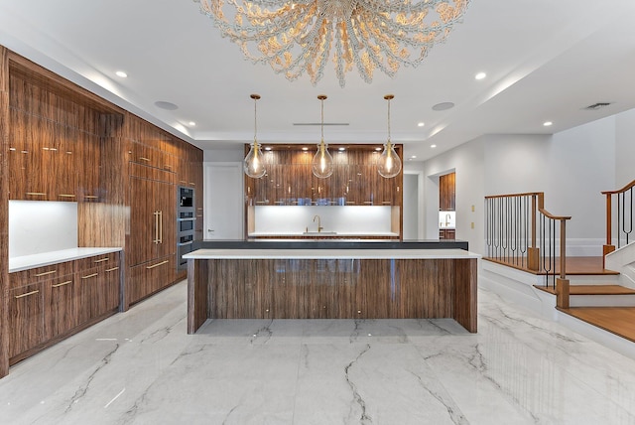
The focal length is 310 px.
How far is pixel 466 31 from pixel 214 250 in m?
3.36

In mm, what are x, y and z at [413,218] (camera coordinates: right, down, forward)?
(2835, 191, 9273)

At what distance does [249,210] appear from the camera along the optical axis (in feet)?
21.4

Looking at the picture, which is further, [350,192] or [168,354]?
[350,192]

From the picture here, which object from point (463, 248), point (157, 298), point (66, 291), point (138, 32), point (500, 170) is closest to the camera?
point (138, 32)

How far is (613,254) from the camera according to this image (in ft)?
14.5

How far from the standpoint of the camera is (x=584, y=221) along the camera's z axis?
5.96 meters

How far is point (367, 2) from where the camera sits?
1657 mm

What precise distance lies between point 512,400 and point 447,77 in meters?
3.19

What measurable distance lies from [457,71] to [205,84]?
2.94 m

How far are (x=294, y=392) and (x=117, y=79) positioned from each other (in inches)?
152

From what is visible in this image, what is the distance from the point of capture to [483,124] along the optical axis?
507 cm

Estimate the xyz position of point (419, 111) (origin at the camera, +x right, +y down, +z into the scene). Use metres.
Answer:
(1.57, -1.55, 4.84)

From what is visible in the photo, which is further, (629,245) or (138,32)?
(629,245)

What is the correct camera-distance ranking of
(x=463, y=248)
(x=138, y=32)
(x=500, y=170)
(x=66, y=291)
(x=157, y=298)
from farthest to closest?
(x=500, y=170), (x=157, y=298), (x=463, y=248), (x=66, y=291), (x=138, y=32)

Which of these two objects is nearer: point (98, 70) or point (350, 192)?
point (98, 70)

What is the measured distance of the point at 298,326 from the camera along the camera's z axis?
363 cm

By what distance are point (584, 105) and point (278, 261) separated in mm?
4611

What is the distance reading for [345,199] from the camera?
6.47m

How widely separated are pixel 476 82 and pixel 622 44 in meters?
1.29

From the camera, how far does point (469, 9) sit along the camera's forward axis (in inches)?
93.5

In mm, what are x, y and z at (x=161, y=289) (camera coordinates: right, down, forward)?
(-2588, 1274, 5188)

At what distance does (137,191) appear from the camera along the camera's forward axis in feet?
14.8
